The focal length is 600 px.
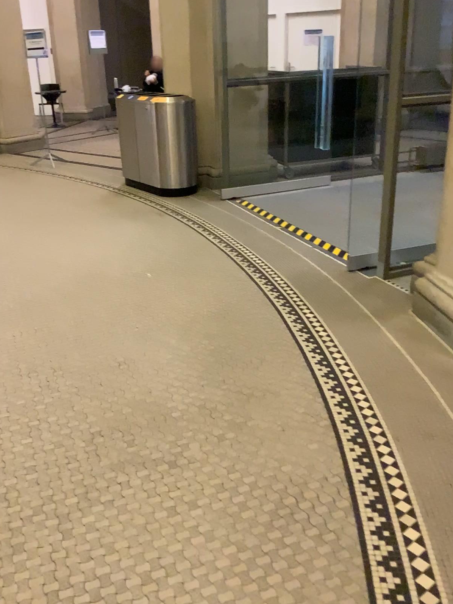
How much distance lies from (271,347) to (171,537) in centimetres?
137

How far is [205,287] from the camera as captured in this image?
398 cm

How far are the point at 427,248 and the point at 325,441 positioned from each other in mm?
2394

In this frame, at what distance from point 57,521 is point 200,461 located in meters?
0.57

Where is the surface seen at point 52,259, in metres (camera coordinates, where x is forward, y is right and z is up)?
(4.52, -1.32, 0.32)

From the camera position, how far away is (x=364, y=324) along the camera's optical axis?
11.2ft

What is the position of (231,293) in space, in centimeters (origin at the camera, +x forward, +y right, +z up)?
(388, 3, 5)

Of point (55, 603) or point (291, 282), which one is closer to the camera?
point (55, 603)

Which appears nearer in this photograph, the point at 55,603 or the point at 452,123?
the point at 55,603

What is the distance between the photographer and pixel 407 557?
6.30ft

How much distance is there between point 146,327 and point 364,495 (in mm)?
1677

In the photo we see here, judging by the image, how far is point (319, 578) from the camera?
1.86 metres

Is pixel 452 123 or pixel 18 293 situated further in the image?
pixel 18 293

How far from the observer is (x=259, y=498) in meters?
2.17

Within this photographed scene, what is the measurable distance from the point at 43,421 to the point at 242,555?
1122mm

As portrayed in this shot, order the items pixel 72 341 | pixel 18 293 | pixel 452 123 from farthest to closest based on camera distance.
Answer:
pixel 18 293 > pixel 72 341 > pixel 452 123

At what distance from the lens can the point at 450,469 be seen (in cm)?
229

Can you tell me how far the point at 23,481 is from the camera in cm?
227

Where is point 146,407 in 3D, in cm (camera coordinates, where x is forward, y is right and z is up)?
(272, -36, -47)

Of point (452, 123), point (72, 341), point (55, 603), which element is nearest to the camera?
point (55, 603)

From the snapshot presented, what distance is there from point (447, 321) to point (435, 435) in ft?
2.90

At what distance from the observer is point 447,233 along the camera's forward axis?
130 inches

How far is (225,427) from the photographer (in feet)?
8.45
